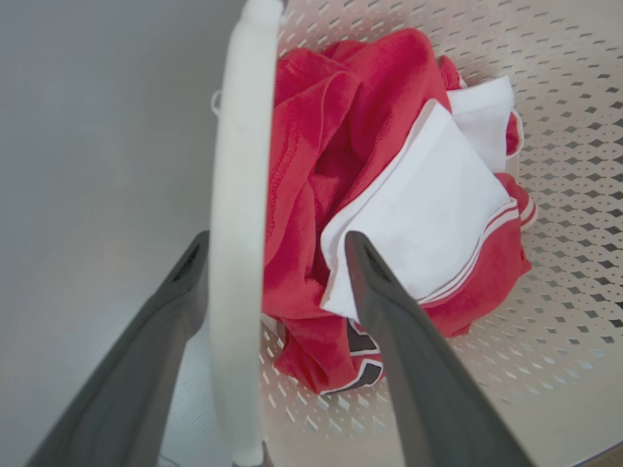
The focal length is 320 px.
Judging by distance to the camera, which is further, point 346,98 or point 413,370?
point 346,98

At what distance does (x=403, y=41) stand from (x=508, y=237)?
137mm

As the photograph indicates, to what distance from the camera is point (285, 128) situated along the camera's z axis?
0.131m

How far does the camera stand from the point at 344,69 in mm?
138

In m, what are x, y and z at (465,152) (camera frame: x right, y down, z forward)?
(0.076, -0.040, 0.166)

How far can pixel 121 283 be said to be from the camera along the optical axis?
22.3 cm

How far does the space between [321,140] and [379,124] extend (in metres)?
0.027

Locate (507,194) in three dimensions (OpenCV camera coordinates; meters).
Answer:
(0.115, -0.023, 0.199)

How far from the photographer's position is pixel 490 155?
8.11 inches

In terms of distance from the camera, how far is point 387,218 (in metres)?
0.161

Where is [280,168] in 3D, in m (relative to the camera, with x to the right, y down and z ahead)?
(-0.013, -0.027, 0.132)

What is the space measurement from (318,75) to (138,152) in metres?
0.150

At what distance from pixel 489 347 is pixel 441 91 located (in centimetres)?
17.7

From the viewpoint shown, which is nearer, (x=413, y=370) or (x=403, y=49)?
(x=413, y=370)

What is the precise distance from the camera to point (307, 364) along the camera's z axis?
176 millimetres

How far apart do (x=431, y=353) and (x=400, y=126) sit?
0.341ft

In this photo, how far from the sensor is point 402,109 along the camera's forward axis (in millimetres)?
140

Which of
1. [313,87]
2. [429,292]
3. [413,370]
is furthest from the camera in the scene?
[429,292]

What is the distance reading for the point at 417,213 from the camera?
0.167 metres

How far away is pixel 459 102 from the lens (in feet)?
0.579

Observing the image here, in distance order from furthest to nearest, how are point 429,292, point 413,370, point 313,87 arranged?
point 429,292, point 313,87, point 413,370

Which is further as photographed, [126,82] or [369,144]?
[126,82]
